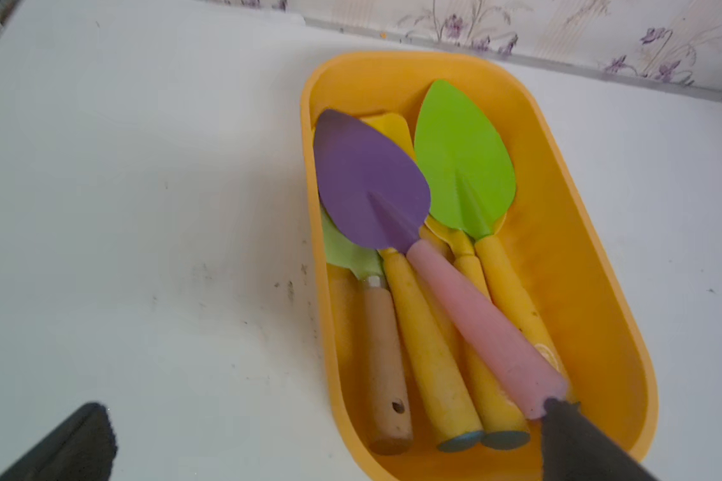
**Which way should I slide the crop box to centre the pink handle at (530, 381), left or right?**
Right.

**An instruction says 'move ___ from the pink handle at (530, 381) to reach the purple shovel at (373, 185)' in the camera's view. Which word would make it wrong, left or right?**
Right.

